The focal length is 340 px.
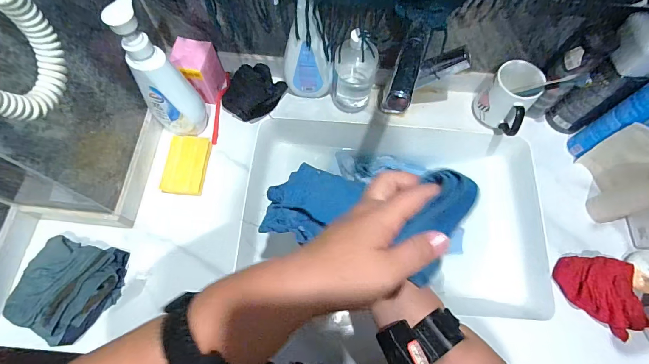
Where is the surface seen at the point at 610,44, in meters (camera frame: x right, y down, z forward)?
(0.432, -0.208, 0.512)

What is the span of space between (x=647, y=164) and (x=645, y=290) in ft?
0.654

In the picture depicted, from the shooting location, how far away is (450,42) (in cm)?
59.9

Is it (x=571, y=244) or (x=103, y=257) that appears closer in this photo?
(x=103, y=257)

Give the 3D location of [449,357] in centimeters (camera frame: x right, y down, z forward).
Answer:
(12.1, 17.0, 32.7)

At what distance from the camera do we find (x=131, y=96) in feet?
1.877

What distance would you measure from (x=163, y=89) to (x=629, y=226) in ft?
2.668

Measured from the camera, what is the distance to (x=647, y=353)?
0.516m

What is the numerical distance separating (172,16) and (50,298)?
496 mm

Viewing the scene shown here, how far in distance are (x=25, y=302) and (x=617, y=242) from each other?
3.100ft

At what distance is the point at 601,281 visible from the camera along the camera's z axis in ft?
1.701

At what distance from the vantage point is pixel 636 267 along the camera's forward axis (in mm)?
545

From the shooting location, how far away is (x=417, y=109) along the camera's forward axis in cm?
68.6

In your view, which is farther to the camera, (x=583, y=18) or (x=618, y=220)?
(x=618, y=220)

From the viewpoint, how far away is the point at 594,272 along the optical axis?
52.7 cm

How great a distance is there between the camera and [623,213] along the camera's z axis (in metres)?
0.590

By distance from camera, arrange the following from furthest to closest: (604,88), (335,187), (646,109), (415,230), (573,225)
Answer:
(573,225), (604,88), (646,109), (335,187), (415,230)

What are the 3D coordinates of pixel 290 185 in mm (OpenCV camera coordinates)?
(-43, 4, 415)

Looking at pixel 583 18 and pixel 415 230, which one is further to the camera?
pixel 583 18

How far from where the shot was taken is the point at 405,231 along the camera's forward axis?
243 mm

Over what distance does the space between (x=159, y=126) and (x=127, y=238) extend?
0.210 metres

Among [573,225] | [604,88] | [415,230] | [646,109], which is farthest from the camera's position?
[573,225]

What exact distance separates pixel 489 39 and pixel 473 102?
0.126m
